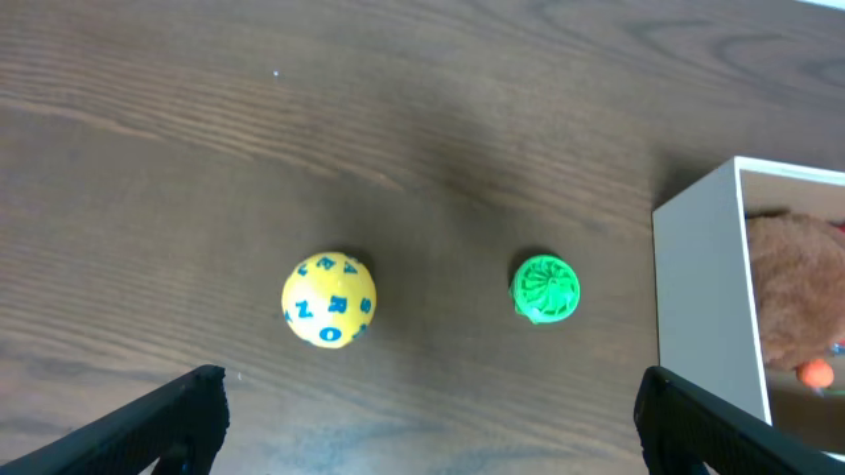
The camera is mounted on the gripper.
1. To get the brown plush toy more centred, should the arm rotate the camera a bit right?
yes
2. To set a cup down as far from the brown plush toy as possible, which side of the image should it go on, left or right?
left
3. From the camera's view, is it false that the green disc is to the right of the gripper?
no
